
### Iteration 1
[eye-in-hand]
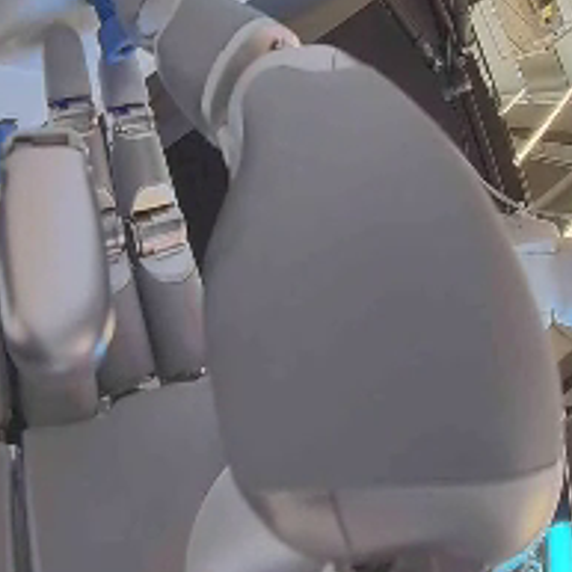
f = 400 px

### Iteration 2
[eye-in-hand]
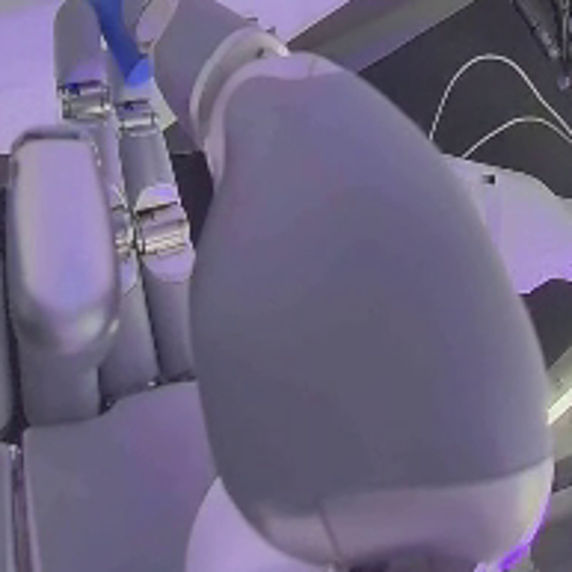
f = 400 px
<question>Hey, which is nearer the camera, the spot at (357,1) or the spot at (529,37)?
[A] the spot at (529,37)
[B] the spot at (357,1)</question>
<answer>[B] the spot at (357,1)</answer>
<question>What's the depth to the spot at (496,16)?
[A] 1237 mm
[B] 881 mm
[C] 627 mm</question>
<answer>[C] 627 mm</answer>
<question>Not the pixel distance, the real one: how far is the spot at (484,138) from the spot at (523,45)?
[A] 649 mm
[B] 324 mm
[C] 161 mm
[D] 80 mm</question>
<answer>[C] 161 mm</answer>
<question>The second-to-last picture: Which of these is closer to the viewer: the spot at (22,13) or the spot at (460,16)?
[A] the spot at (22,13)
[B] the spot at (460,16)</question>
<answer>[A] the spot at (22,13)</answer>
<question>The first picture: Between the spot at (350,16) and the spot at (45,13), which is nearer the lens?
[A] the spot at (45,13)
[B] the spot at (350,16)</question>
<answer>[A] the spot at (45,13)</answer>
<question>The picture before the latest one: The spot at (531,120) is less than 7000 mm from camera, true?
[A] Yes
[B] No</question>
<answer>[A] Yes</answer>
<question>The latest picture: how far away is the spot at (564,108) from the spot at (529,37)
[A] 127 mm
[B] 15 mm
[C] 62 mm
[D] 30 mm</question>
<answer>[A] 127 mm</answer>
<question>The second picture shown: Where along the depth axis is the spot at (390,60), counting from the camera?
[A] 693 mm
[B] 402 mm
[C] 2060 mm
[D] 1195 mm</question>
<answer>[A] 693 mm</answer>
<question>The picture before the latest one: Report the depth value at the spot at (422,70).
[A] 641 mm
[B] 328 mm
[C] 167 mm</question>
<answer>[A] 641 mm</answer>
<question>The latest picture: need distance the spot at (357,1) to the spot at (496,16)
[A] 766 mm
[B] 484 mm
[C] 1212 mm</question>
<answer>[B] 484 mm</answer>
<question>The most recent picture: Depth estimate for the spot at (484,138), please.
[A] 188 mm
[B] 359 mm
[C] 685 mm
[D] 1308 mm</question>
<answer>[C] 685 mm</answer>
